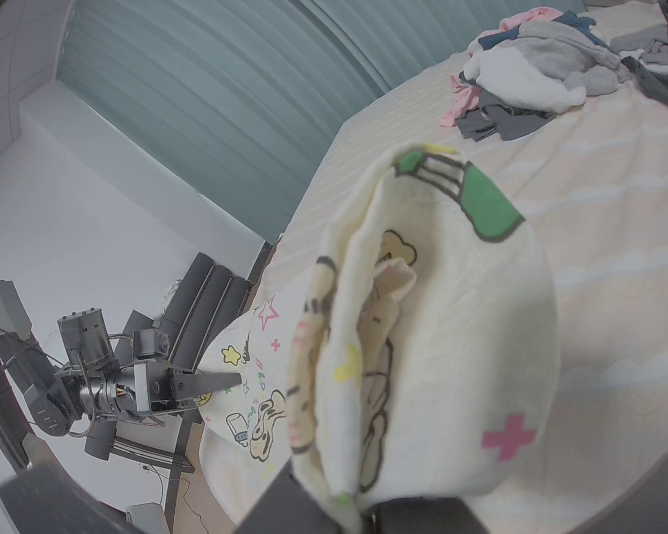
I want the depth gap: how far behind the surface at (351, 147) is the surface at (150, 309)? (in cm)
by 72 centimeters

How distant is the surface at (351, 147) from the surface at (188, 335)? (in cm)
It's about 162 centimeters.

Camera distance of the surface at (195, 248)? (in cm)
About 173 centimeters.

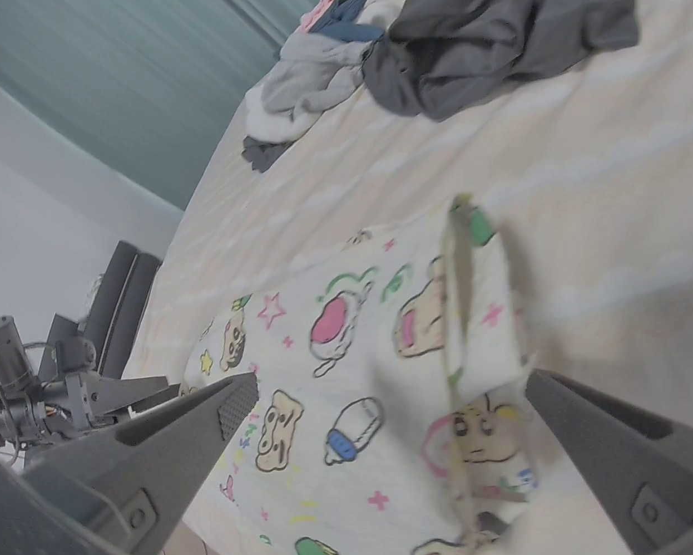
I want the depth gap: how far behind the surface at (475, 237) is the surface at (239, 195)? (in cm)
by 41 centimeters

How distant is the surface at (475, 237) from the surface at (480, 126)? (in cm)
It's about 13 centimeters.

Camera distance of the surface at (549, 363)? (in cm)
About 11 centimeters.

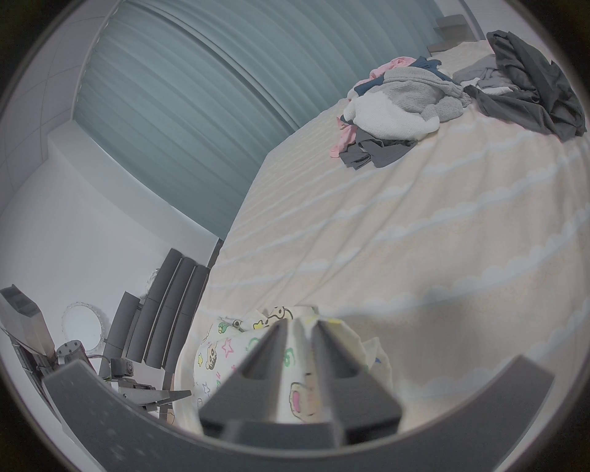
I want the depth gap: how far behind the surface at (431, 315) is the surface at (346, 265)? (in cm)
by 9 centimeters

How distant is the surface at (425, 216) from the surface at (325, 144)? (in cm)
It's about 43 centimeters.

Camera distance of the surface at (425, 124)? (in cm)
About 18 centimeters.

